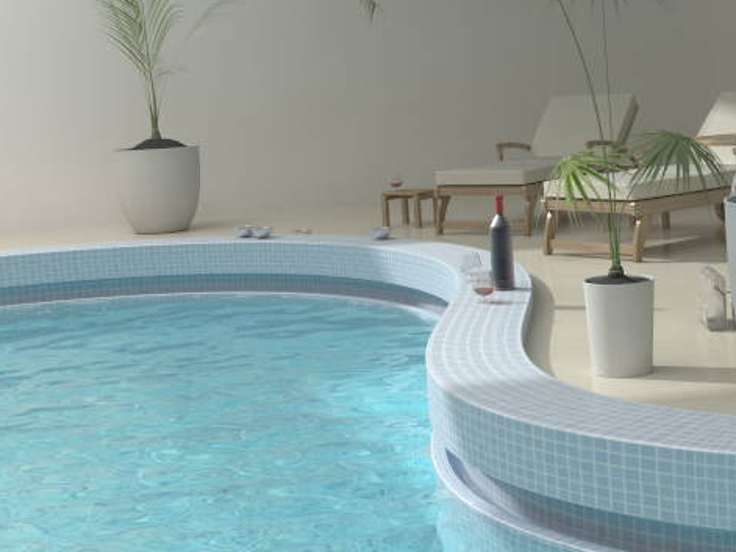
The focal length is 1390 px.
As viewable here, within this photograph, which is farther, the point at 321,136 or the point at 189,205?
the point at 321,136

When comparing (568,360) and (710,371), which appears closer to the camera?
(710,371)

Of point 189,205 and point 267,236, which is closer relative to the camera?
point 267,236

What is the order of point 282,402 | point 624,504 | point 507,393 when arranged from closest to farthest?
point 624,504 → point 507,393 → point 282,402

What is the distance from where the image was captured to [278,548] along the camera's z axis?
403 cm

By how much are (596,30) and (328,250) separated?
5.10 metres

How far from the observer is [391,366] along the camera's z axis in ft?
21.1

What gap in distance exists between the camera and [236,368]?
6656 mm

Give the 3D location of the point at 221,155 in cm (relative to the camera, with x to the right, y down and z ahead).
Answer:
(-123, -102, 1182)

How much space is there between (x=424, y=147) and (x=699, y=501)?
8971 mm

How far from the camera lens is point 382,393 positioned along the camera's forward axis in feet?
19.4

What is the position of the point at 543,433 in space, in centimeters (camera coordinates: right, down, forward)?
(49, 44, 385)

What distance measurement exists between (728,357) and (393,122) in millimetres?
7551

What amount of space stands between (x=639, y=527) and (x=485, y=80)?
8975mm

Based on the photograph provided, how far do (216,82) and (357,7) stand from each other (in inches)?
54.6

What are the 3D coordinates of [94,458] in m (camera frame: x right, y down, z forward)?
(-0.99, 0.67, 5.18)

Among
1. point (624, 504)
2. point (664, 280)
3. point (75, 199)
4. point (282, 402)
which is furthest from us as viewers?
point (75, 199)

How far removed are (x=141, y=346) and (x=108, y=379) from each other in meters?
0.81

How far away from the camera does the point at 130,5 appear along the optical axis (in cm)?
1075

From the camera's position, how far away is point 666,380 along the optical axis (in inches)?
182

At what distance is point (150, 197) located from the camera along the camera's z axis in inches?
414

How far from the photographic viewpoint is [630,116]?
399 inches

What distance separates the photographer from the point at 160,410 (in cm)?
589
